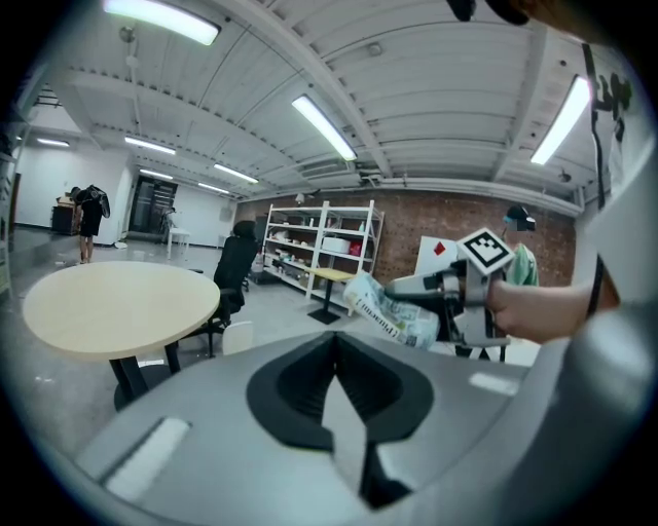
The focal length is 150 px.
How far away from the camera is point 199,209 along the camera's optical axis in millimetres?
4491

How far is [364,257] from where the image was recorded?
254.4cm

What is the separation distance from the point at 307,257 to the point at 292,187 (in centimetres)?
233.8

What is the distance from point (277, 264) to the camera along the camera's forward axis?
395.2 centimetres

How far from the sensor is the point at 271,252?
429.2cm

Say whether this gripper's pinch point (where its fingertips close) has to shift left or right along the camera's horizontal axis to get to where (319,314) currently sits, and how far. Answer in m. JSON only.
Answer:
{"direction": "left", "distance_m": 0.164}

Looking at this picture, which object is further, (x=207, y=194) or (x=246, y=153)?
(x=207, y=194)

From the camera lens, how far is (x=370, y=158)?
8.014 feet

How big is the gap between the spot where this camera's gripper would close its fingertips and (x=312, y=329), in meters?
1.885

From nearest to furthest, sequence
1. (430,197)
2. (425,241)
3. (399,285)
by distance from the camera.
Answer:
(399,285) < (425,241) < (430,197)

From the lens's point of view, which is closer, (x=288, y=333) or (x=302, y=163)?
(x=288, y=333)

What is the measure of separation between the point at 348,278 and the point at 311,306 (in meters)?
0.902

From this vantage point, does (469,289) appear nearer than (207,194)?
Yes

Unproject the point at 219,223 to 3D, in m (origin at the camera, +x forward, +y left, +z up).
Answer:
(5.069, 4.197, 1.352)

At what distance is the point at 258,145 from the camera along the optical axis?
223.8 centimetres

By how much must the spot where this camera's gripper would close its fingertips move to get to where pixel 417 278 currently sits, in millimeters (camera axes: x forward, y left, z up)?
(80, -110, 26)

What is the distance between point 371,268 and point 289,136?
2.744m

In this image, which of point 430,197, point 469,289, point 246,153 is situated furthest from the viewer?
point 246,153

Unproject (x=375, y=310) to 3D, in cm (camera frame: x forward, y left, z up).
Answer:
(17.5, -5.5, -6.2)

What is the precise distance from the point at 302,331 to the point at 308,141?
2.914 m

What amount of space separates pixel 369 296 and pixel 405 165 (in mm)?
3051

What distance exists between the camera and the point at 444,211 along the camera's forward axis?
2.190 metres

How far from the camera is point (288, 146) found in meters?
2.442

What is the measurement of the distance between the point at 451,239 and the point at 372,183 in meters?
1.690

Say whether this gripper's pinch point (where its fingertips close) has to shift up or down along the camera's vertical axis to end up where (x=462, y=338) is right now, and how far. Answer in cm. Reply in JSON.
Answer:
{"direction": "down", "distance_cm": 4.4}

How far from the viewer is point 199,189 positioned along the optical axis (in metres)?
4.289

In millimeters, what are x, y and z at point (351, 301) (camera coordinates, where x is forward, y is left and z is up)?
(189, -27, -54)
